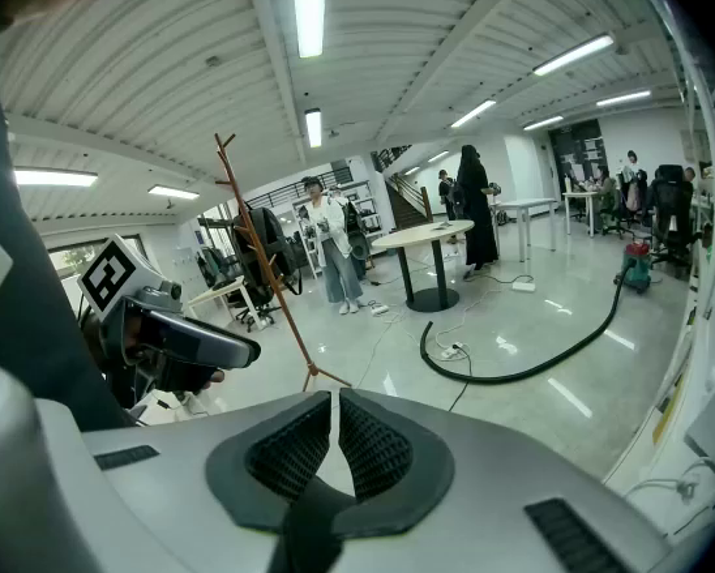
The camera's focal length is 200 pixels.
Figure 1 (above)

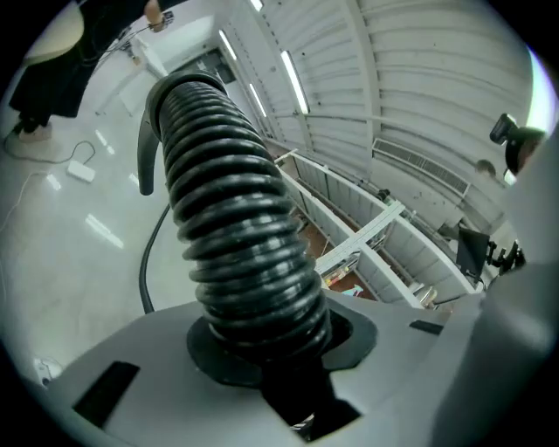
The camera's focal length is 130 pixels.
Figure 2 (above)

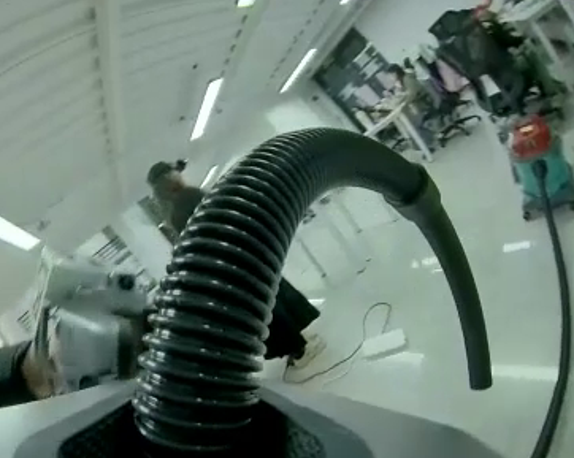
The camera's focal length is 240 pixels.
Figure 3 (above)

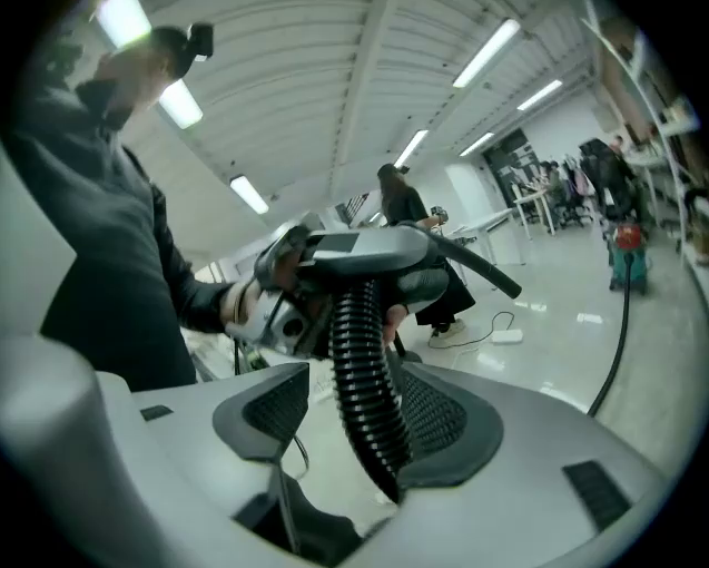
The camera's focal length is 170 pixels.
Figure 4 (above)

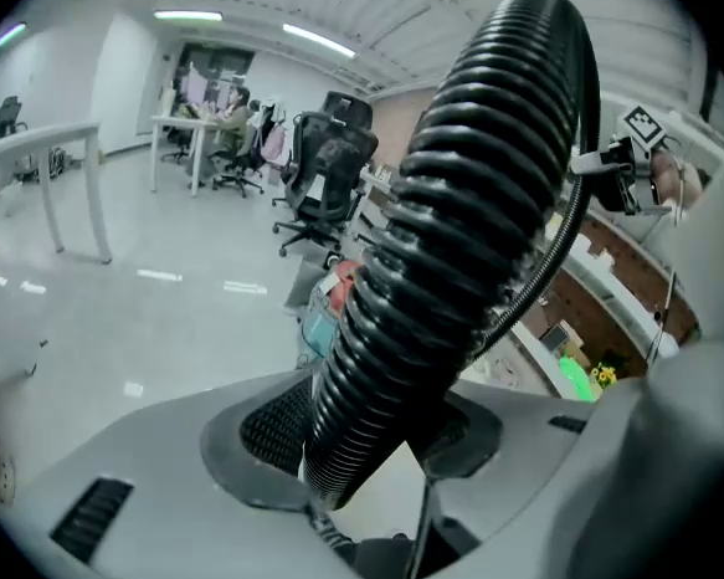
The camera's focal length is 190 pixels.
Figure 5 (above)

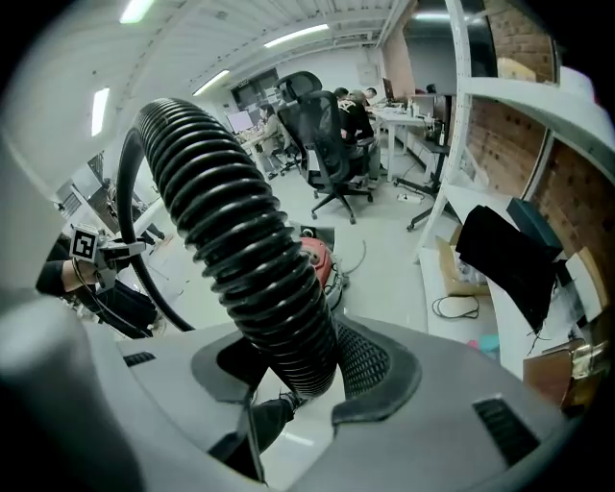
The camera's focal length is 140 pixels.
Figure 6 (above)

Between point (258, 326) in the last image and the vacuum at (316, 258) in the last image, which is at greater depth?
The vacuum at (316, 258) in the last image is more distant.
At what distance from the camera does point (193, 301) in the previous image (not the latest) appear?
That's 0.76 meters.
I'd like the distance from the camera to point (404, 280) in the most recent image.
Roughly 0.85 meters from the viewpoint.
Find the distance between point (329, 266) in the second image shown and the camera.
I'd estimate 0.91 meters.
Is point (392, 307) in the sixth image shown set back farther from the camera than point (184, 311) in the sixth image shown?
no
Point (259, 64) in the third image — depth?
Depth: 4.25 meters.
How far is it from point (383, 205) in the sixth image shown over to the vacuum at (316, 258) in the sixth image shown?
They're about 1.16 meters apart.
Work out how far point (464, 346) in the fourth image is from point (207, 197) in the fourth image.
They're about 3.69 meters apart.
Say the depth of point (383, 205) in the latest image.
It's about 1.35 meters away.
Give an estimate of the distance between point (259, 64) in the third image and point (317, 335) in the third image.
Just about 4.67 meters.
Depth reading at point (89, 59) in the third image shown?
Around 1.43 meters.
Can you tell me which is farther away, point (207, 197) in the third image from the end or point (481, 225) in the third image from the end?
Point (207, 197) in the third image from the end is further away.
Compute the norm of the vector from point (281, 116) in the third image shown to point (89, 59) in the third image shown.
Estimated: 4.45 meters.
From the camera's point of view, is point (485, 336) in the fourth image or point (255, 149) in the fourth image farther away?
Point (255, 149) in the fourth image lies farther out.
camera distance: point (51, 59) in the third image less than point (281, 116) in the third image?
yes
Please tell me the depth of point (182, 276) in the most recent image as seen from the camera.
1.42 meters.
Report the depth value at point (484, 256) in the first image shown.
Around 2.39 meters.
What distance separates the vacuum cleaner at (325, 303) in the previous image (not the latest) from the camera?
Maybe 0.70 meters.
